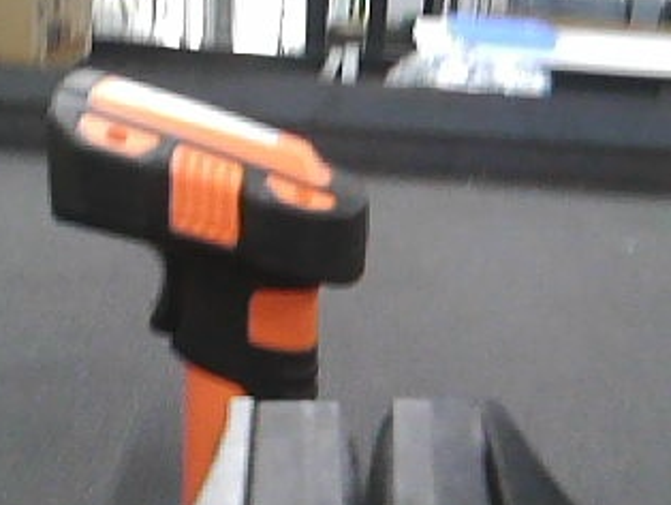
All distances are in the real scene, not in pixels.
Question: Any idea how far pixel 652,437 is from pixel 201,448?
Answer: roughly 10.1 in

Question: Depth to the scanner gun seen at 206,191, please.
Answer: roughly 12.2 in

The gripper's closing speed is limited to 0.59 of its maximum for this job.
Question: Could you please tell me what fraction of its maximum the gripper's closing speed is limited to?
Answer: The closing speed is limited to 0.59 of its maximum.

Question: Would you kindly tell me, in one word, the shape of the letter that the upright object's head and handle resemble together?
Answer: T

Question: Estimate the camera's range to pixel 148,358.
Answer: roughly 22.7 in

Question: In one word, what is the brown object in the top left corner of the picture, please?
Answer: Box

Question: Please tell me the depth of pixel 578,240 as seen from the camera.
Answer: roughly 31.9 in

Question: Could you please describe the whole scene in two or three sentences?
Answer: A black and orange device with a handle stands upright on a plain dark grey surface, with the tips of the gripper visible at the bottom edge. Behind it, a dark raised edge runs across the view, with a cardboard-coloured item at the upper left and some blue, white and clear shiny items at the upper right. The picture is rather blurry.

